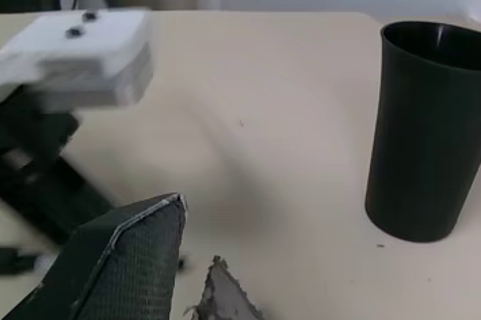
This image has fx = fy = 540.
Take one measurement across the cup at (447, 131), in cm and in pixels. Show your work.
Physical size ≈ 12.6 cm
Opposite edges: (437, 239), (457, 27)
Size in the image = √((457 - 437)² + (239 - 27)²) = 213 px
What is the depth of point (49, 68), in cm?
19.1
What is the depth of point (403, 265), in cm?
30.8
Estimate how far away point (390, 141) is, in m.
0.30
